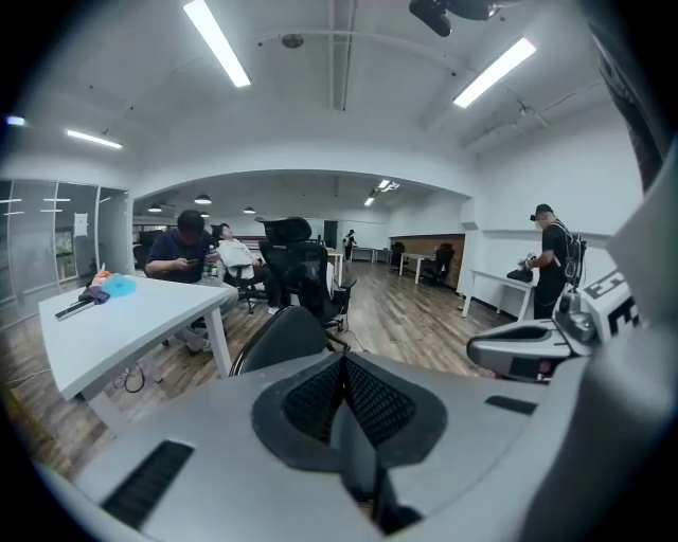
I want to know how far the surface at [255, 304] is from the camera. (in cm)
Depth: 222.8 centimetres.
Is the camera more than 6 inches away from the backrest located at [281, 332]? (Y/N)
Y
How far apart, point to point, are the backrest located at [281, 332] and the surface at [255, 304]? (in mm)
~2238 millimetres
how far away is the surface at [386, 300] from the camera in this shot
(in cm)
Roughly 280.5 centimetres from the viewpoint.
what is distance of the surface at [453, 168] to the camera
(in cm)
Somewhere near 243.6 centimetres.
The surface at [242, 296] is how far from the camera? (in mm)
About 2164 millimetres.
